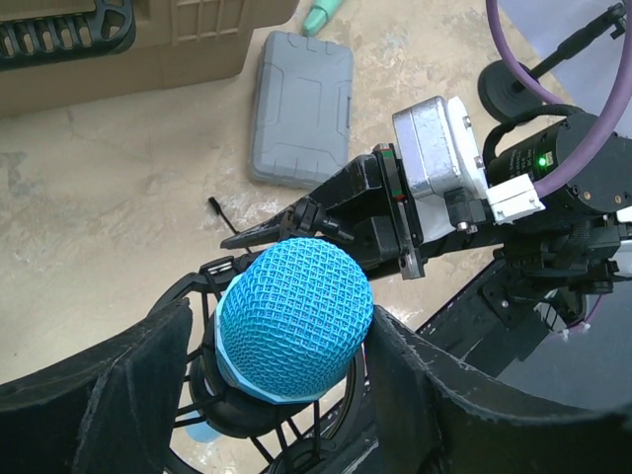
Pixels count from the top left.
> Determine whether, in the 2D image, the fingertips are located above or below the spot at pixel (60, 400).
above
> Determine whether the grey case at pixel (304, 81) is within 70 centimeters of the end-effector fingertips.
yes
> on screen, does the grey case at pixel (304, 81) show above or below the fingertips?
above
